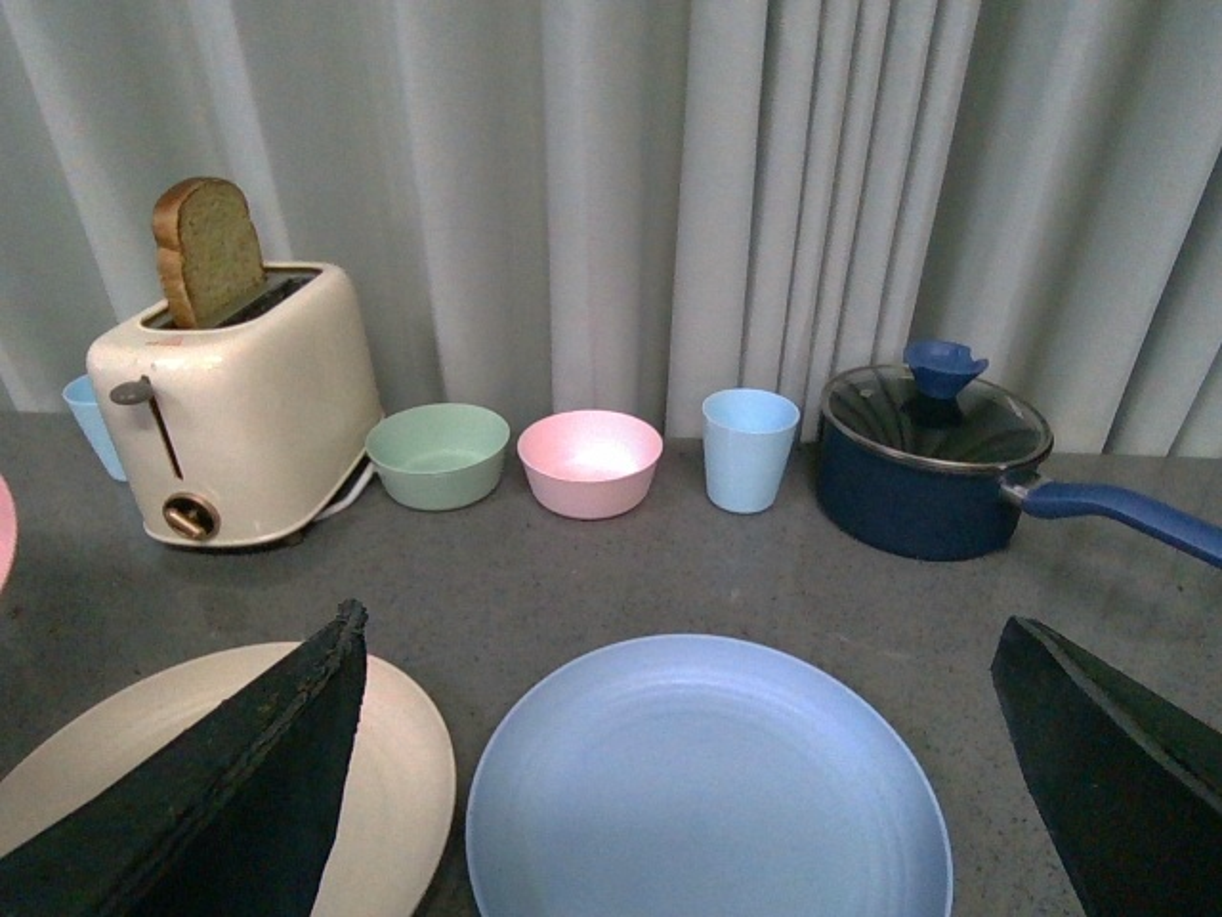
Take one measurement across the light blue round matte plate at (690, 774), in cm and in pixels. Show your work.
Real size ≈ 22.2 cm
Opposite edges: (476, 775), (925, 775)
Size in the image = 925 - 476 = 449 px
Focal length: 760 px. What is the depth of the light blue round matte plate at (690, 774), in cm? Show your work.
Distance = focal length · real size / size in the image = 760 · 22.2 / 449 = 37.6 cm
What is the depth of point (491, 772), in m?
0.376
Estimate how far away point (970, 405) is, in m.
0.593
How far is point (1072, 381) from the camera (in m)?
0.685
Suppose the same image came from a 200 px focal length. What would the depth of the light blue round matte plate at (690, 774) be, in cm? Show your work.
Distance = focal length · real size / size in the image = 200 · 22.2 / 449 = 9.9 cm
